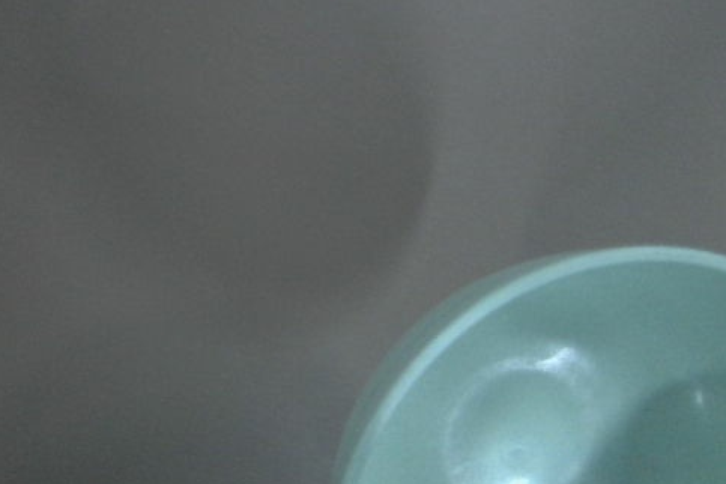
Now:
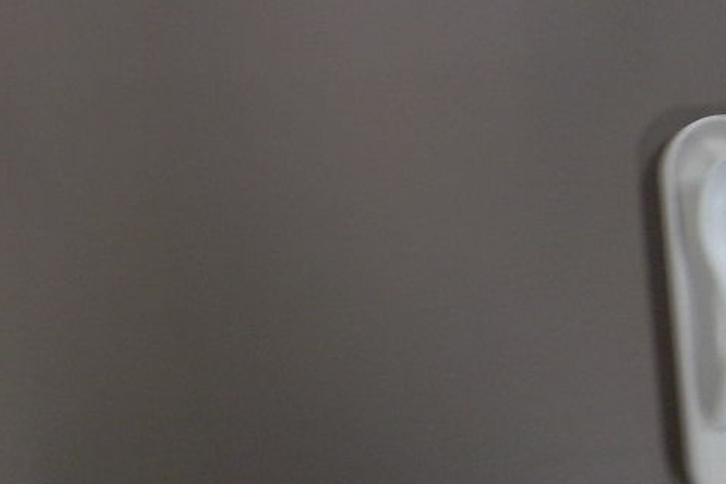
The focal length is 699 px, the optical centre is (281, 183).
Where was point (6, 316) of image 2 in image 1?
out of view
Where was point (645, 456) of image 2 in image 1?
out of view
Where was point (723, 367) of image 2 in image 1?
out of view
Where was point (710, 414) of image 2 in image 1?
out of view
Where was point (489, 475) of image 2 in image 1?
out of view
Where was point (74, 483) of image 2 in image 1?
out of view
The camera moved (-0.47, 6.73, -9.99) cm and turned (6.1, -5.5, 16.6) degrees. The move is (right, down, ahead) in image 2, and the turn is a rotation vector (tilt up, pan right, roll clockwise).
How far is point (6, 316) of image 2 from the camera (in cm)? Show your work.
Match in image 1: out of view, so can't triangulate
Depth by eye: about 33.7 cm
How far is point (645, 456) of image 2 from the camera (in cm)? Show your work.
Match in image 1: out of view, so can't triangulate
Depth by eye: about 37.0 cm
